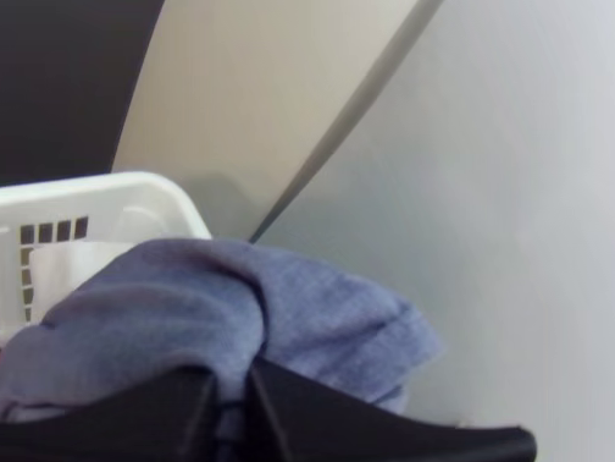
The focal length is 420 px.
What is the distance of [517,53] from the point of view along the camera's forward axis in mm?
386

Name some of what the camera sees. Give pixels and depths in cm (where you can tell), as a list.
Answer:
- white plastic laundry basket [39, 192]: 34.8 cm
- bunched blue-grey garment [164, 311]

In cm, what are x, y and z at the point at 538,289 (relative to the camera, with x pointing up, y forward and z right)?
(-5.8, 41.0, 25.7)

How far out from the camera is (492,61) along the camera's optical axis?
409 millimetres

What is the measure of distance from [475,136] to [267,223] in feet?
1.215

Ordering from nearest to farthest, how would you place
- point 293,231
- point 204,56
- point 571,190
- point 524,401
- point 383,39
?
point 571,190
point 524,401
point 383,39
point 293,231
point 204,56

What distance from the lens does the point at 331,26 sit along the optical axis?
543 millimetres

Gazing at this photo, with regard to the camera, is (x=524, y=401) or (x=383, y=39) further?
(x=383, y=39)

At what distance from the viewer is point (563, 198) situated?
1.253ft

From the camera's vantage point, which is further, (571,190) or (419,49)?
(419,49)

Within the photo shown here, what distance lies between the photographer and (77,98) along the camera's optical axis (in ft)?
2.905

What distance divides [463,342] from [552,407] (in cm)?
14.2

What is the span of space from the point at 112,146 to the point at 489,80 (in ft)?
3.293

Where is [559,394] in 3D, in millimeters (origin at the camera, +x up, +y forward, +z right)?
(-176, 395, 299)

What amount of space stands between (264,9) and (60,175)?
0.779m

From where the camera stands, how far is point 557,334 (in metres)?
0.398

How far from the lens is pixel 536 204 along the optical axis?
0.404 metres

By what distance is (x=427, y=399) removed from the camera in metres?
0.513
